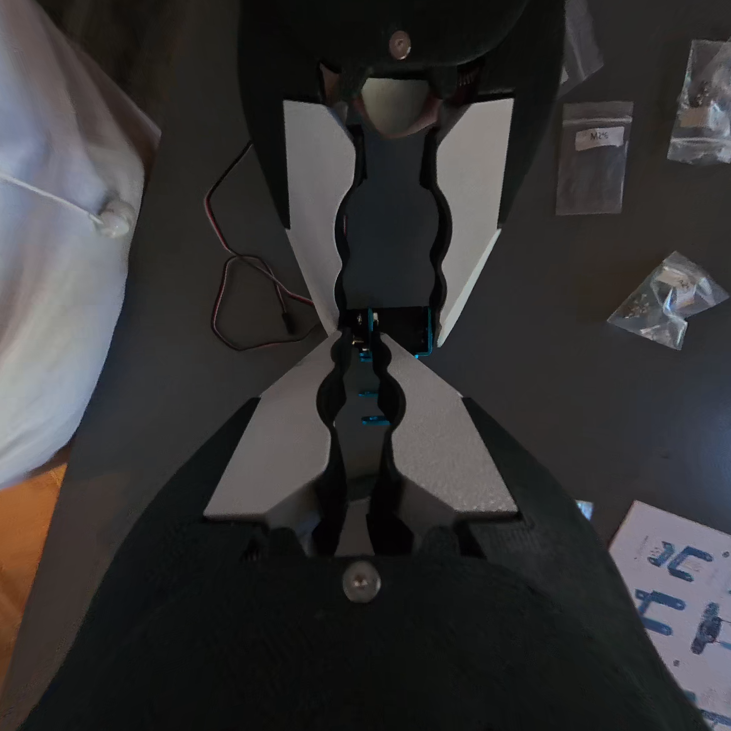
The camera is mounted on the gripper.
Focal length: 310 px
* **the spot at 114,718 distance to camera:** 38 mm
* **camera range to the black block at 399,323:** 156 mm
* **the spot at 193,394 farther than the spot at 313,218 by:** 85 mm
* **the spot at 16,216 or the spot at 426,441 farther away:** the spot at 16,216
